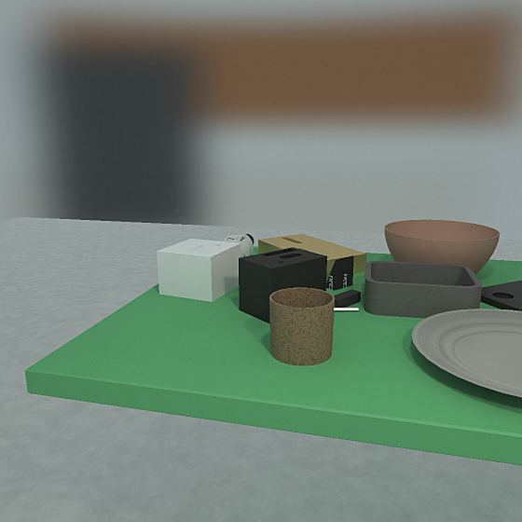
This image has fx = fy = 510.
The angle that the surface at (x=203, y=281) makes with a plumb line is 0°.
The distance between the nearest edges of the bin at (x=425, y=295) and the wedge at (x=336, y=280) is 3.0 cm.
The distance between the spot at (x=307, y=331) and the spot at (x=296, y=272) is 14.9 cm.
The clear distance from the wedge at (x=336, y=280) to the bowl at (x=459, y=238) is 7.4 cm.
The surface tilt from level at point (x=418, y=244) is 82°.
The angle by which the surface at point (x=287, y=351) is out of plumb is 1°.
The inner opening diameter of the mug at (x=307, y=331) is 6.8 cm.
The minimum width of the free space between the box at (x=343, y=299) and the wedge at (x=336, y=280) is 4.6 cm.
